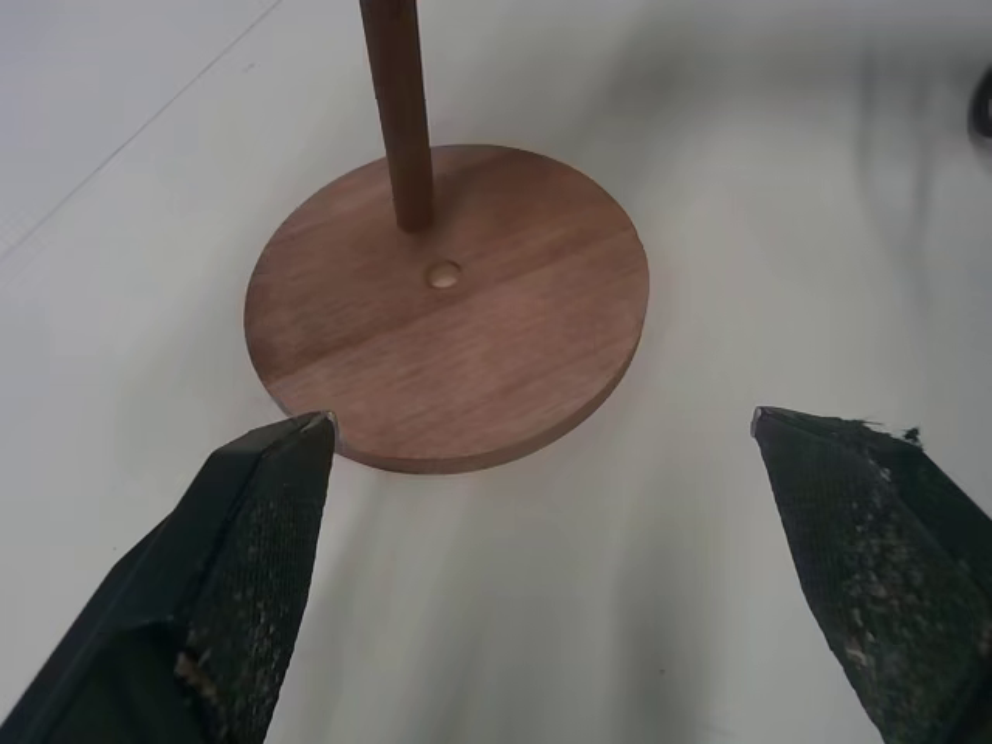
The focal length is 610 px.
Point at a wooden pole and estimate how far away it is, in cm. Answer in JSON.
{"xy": [391, 31], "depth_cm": 14.2}
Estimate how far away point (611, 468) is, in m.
0.181
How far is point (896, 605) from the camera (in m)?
0.068
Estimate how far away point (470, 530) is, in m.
0.175
